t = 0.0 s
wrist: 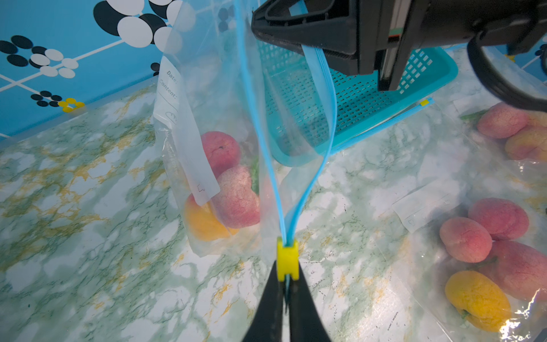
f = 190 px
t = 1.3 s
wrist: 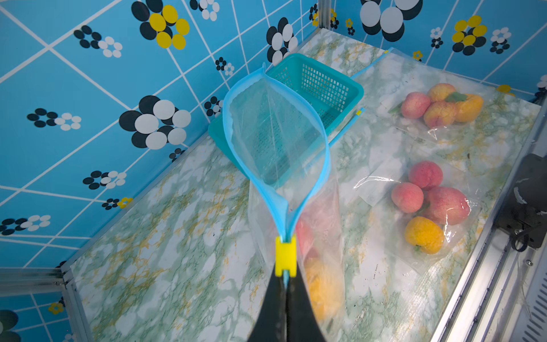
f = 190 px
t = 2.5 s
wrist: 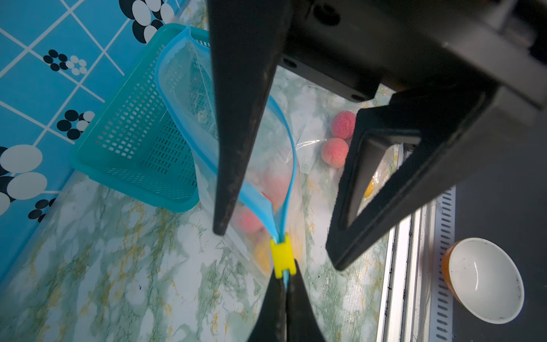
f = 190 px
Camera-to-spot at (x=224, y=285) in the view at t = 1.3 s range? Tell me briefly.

The depth is 433 mm.

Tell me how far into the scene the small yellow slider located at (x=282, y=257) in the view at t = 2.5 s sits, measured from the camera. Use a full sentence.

The camera is 82 mm from the small yellow slider located at (x=282, y=257) in the view at t = 2.5 s.

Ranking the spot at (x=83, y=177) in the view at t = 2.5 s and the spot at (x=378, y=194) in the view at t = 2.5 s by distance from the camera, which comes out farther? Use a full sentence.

The spot at (x=83, y=177) in the view at t = 2.5 s lies farther out.

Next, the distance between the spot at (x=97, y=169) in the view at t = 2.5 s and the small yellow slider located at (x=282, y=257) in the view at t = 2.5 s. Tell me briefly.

I get 424 mm.

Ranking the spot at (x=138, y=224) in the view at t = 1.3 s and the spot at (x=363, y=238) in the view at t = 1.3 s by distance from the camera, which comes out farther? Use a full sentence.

The spot at (x=138, y=224) in the view at t = 1.3 s is further.

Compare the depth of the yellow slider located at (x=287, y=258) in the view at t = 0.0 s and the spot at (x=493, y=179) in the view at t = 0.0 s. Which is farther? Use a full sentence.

The spot at (x=493, y=179) in the view at t = 0.0 s is further.

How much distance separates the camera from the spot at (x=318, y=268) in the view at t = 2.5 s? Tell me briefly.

It's about 382 mm away.

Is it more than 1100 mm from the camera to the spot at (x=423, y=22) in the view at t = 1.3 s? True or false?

false

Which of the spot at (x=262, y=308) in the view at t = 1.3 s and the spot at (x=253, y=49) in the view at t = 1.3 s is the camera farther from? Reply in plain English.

The spot at (x=253, y=49) in the view at t = 1.3 s, by depth.

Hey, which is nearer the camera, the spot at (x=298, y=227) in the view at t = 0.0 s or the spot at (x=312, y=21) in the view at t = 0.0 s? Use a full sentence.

The spot at (x=312, y=21) in the view at t = 0.0 s is closest.

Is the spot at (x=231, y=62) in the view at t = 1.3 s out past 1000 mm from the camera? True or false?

false

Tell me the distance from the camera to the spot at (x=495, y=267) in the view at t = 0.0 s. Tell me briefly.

277 mm.

